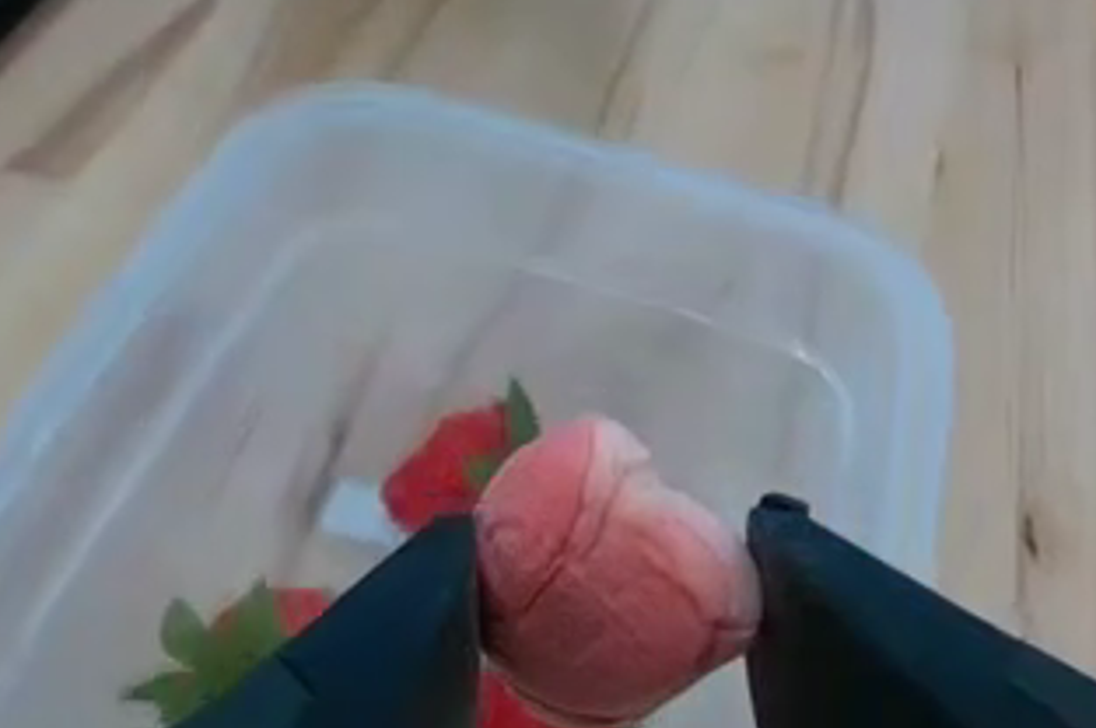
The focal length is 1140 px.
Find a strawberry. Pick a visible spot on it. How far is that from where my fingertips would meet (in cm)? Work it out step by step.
Where the fingertips would meet: pixel (606, 561), depth ≈ 11.0 cm
Strawberry: pixel (432, 488), depth ≈ 22.3 cm
Forward = object depth - fingertip depth = 22.3 - 11.0 = 11.3 cm
Right of the fingertips ≈ -2.4 cm
Down from the fingertips ≈ 0.6 cm
Distance = √(forward² + right² + down²) = √(11.3² + (-2.4)² + 0.6²) = 11.6 cm
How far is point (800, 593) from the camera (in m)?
0.088
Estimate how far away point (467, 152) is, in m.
0.193
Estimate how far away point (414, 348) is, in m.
0.271
